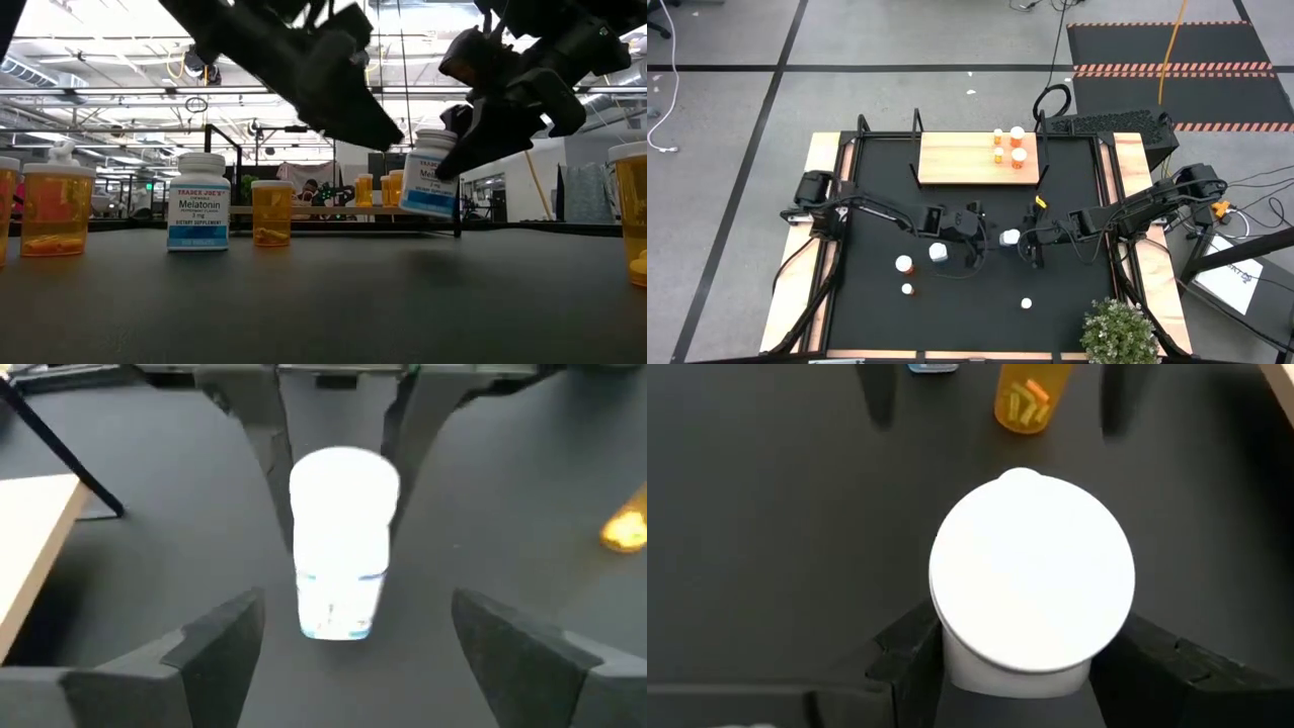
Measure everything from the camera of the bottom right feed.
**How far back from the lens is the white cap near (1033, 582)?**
Roughly 2.9 inches.

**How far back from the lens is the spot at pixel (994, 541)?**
Roughly 3.0 inches.

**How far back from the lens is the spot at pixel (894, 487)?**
Roughly 8.3 inches.

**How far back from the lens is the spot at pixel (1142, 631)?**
Roughly 3.0 inches.

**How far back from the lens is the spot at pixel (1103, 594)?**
Roughly 2.9 inches.

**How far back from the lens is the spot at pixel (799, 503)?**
Roughly 7.8 inches.

